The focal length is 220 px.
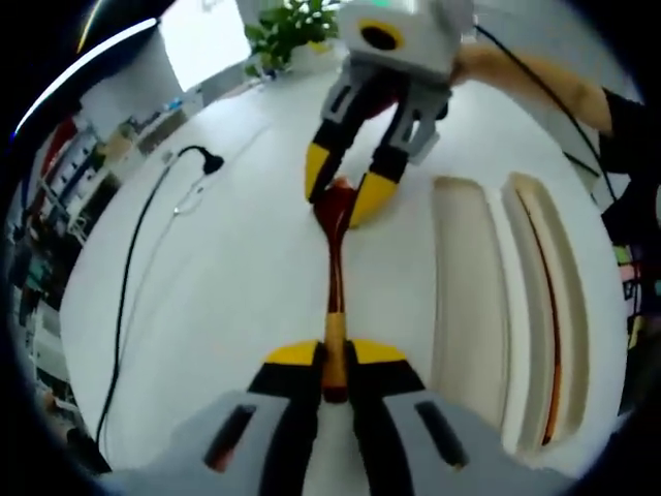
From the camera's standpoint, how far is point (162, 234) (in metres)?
0.215

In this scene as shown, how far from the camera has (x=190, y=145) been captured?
39.4cm

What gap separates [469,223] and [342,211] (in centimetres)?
10.6

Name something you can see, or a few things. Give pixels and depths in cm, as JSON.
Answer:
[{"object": "white table", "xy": [238, 269], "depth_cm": 16.4}]

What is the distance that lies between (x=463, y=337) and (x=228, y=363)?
0.510 ft

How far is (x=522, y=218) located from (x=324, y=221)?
18.4cm

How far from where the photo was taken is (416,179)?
19.1cm

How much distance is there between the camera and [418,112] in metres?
0.121

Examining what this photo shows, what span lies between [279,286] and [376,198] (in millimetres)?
93

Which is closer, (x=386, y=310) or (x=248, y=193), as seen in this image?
(x=386, y=310)

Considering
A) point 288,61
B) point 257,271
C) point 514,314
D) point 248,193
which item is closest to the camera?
point 514,314

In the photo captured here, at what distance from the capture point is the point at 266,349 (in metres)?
0.124

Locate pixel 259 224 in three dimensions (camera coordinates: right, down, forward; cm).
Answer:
(-7.0, -1.9, 18.9)

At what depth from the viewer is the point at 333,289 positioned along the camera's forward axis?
5.50 inches

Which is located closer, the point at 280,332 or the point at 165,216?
the point at 280,332

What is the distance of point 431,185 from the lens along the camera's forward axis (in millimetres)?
184

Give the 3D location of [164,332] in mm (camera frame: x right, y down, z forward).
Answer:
(-155, 78, 137)

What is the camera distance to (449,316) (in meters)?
0.118
